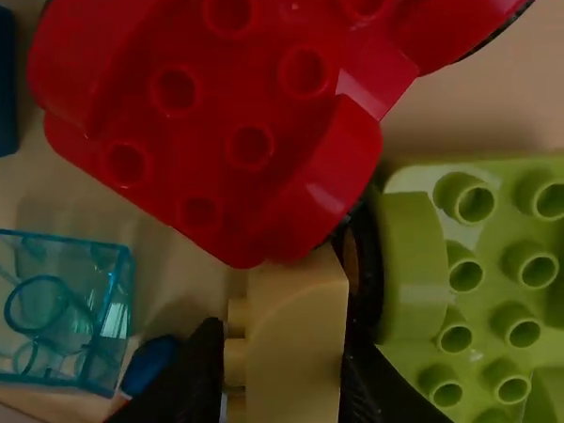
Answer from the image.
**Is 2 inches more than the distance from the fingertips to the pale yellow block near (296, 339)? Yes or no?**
yes

